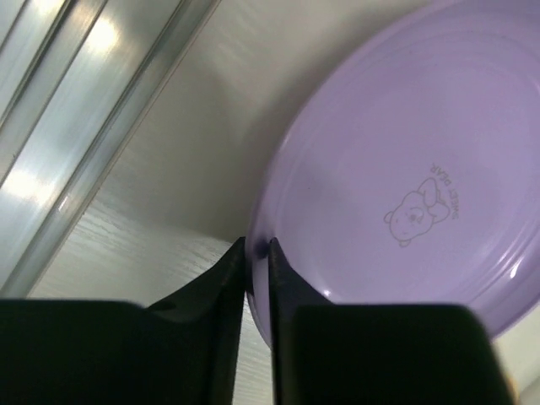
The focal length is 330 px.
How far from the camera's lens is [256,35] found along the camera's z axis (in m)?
0.118

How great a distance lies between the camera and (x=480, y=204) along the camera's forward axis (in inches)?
7.38

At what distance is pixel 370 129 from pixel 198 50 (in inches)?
3.11

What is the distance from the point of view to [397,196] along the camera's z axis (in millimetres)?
167

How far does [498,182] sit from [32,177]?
22.4cm

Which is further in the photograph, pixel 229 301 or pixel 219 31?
pixel 219 31

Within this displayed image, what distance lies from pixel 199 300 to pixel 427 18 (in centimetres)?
13.6

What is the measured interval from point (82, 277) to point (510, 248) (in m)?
0.246

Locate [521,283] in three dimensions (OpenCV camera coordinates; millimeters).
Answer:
(169, 53, 221)

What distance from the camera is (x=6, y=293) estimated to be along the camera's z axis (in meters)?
0.135

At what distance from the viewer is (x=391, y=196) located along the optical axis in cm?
16.6

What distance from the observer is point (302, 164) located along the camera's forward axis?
5.65 inches

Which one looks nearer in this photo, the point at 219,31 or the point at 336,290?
the point at 219,31

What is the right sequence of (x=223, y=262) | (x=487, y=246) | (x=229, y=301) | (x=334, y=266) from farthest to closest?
1. (x=487, y=246)
2. (x=334, y=266)
3. (x=223, y=262)
4. (x=229, y=301)

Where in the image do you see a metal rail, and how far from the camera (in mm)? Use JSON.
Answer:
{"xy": [76, 126], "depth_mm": 115}

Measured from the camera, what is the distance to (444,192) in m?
0.175

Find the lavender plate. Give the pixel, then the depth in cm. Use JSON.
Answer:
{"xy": [405, 169], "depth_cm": 16.1}

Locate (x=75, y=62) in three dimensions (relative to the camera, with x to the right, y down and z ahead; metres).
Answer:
(-0.064, -0.047, 0.107)

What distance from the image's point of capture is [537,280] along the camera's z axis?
218 millimetres
